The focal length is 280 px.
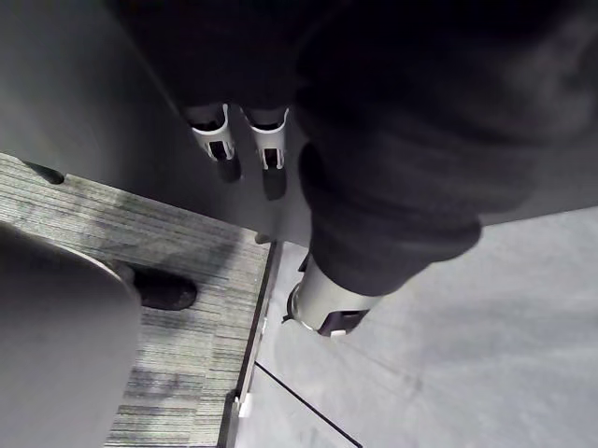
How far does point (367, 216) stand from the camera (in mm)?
52

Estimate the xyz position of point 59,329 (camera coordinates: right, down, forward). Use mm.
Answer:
(-101, 38, 115)

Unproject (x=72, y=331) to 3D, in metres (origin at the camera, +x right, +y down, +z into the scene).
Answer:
(-0.098, 0.040, 0.117)

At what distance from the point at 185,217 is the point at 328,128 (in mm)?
583

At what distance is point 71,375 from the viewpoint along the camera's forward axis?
10.7 centimetres

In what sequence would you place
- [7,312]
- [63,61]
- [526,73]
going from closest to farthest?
[526,73] < [7,312] < [63,61]

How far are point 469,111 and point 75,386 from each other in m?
0.159

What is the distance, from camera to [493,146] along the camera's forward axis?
42 mm

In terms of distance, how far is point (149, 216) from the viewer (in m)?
0.545

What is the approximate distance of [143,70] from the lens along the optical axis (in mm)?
139

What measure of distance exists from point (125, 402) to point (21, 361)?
524 mm

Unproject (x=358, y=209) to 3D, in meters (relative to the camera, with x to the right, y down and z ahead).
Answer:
(0.010, -0.005, 0.052)

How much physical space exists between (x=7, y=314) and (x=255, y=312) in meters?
0.540

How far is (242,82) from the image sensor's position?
0.204ft

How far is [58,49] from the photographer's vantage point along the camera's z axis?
131mm

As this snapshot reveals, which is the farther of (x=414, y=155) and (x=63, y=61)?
(x=63, y=61)

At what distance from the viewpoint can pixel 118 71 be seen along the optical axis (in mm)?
142

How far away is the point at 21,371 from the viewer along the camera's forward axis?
101mm

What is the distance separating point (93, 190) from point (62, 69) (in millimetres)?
447

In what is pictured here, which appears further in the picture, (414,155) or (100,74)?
(100,74)

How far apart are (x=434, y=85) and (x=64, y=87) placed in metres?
0.207

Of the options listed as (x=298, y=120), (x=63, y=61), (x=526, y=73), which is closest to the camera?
(x=526, y=73)

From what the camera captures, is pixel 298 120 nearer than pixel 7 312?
Yes
